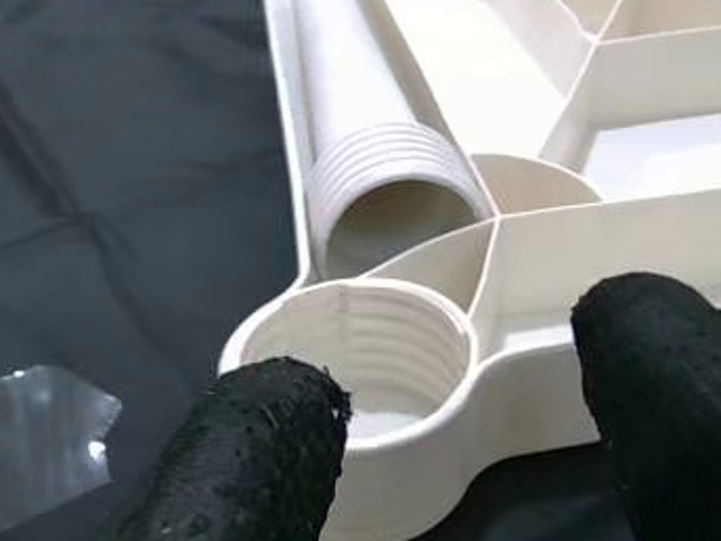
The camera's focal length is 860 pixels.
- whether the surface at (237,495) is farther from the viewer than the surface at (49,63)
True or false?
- false
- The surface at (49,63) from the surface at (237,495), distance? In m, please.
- 0.38 metres
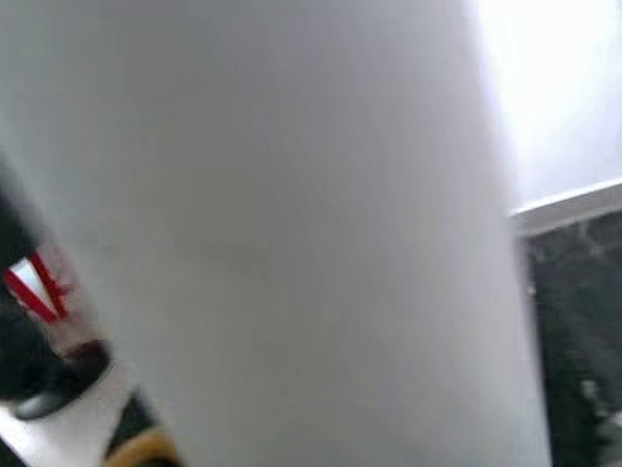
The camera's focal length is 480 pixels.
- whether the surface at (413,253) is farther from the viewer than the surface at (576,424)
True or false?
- false
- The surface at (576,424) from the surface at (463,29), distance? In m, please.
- 0.06 metres
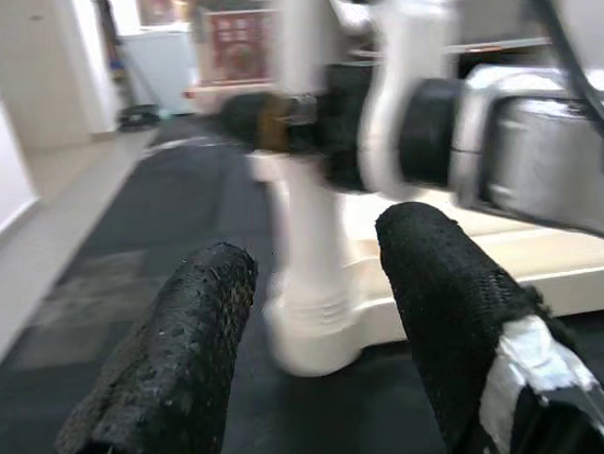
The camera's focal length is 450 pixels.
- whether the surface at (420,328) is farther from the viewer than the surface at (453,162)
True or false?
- false
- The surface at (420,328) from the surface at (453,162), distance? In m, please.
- 0.10 metres
